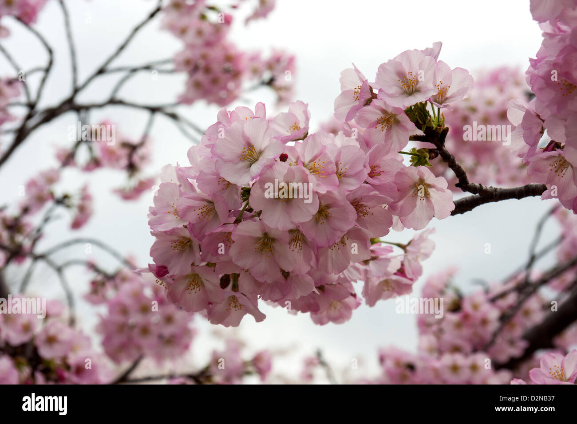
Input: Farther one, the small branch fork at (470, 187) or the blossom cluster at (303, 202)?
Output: the small branch fork
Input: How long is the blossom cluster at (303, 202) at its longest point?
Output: about 17.8 cm
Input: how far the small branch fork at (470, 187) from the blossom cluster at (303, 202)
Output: about 10.2 cm
